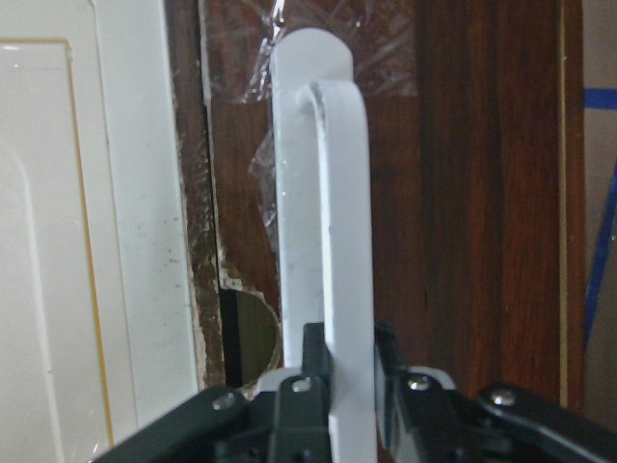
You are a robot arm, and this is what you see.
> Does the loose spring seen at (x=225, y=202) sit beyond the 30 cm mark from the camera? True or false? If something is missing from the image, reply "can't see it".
can't see it
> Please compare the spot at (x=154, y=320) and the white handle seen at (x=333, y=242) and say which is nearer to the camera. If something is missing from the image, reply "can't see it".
The white handle seen at (x=333, y=242)
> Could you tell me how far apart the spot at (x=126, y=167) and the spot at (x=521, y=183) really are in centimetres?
19.2 cm
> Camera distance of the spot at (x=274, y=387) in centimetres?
10.9 cm
